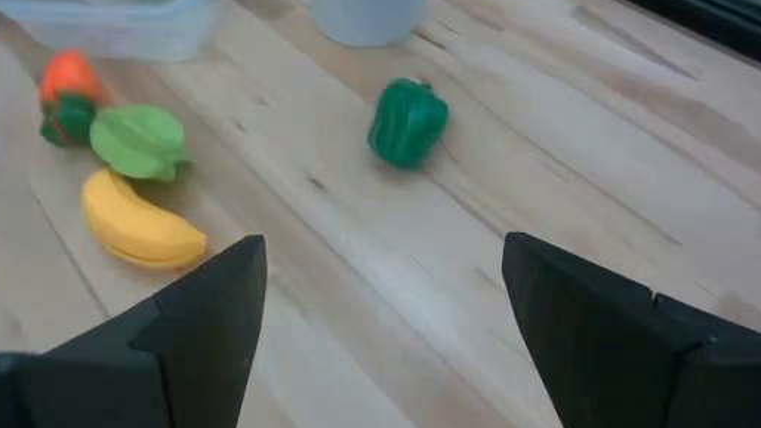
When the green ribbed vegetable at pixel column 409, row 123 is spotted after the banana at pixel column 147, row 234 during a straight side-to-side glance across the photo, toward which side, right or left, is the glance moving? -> Right.
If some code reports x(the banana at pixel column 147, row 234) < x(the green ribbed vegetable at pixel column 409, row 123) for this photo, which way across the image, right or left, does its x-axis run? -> Right.
